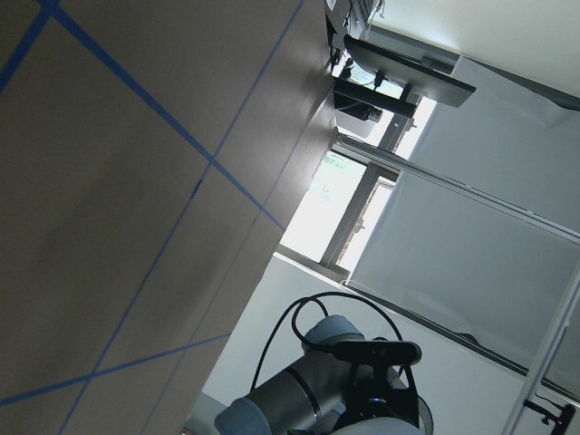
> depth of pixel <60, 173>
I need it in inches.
About 16.3 in from the camera.
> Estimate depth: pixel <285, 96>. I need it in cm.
Roughly 87.2 cm.
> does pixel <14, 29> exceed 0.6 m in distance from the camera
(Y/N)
N
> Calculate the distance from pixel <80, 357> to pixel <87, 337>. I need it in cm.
My estimate is 3.3 cm.
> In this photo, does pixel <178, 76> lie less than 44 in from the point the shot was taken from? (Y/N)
Y
